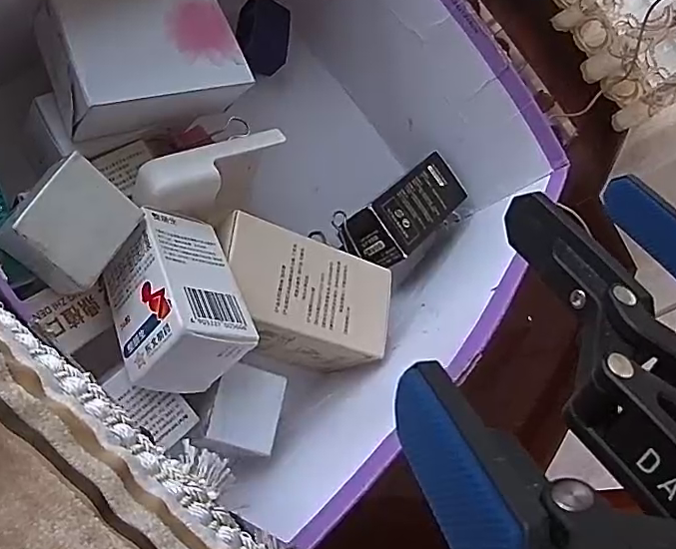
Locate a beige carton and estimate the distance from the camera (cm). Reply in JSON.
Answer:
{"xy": [312, 300], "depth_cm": 30.0}

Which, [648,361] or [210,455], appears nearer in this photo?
[648,361]

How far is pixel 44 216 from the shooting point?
0.699 ft

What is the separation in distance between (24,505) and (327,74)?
383 millimetres

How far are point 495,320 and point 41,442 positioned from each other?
8.63 inches

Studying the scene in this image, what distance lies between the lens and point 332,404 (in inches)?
12.44

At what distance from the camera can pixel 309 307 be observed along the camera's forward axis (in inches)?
11.73

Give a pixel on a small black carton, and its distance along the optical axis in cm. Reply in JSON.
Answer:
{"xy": [406, 211], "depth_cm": 37.4}

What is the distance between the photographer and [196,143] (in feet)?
0.991

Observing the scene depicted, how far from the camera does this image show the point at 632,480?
118mm

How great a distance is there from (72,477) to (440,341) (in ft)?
0.731

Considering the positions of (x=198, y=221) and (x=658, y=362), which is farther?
(x=198, y=221)

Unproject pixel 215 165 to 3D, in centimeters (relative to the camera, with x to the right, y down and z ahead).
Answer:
(-5.6, -5.0, 27.5)

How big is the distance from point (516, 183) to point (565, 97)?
60.70 inches

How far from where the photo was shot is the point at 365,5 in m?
0.382

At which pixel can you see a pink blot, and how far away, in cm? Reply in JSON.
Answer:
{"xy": [201, 29], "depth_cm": 27.3}

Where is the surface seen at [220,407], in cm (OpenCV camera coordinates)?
(-5.0, 5.9, 26.5)

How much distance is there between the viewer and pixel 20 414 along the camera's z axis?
4.07 inches

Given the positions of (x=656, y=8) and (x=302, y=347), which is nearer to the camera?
(x=302, y=347)

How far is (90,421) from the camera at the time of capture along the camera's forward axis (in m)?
0.124

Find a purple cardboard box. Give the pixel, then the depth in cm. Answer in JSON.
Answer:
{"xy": [446, 6], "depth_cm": 35.5}

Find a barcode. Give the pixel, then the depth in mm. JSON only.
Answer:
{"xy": [220, 308], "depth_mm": 244}
